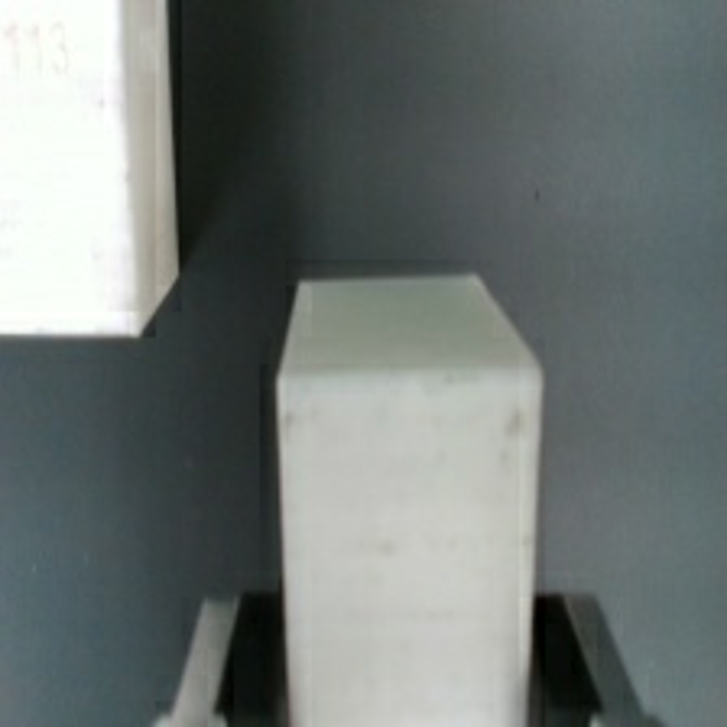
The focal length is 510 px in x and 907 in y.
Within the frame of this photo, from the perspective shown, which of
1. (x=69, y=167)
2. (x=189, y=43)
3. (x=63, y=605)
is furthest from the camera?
(x=63, y=605)

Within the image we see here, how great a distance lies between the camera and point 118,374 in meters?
0.137

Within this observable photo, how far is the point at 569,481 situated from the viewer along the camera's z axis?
15.4cm

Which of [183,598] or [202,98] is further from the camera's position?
[183,598]

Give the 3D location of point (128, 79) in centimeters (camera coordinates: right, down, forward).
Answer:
(-4.6, -3.0, 9.8)

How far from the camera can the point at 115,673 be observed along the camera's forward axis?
0.152 m

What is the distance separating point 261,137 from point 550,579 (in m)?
0.113

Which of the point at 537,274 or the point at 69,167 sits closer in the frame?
the point at 69,167

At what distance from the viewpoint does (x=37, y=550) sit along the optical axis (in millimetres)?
143

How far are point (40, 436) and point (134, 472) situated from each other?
0.024 m

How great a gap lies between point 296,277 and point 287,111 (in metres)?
0.024

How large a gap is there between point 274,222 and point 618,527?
11.5 cm

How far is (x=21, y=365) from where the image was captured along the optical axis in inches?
5.28

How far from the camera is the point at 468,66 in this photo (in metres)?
0.131

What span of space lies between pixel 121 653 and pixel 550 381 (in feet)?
0.435

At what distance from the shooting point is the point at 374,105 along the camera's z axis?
131 mm

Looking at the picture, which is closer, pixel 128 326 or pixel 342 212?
pixel 128 326

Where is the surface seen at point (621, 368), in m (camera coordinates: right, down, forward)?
(0.073, 0.002, 0.149)

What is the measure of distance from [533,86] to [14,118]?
116mm

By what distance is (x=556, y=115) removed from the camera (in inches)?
5.31

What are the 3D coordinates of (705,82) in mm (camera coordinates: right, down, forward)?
(90, -41, 137)

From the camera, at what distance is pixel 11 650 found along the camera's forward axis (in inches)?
5.82

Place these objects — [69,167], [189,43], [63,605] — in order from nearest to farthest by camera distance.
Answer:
[69,167] < [189,43] < [63,605]
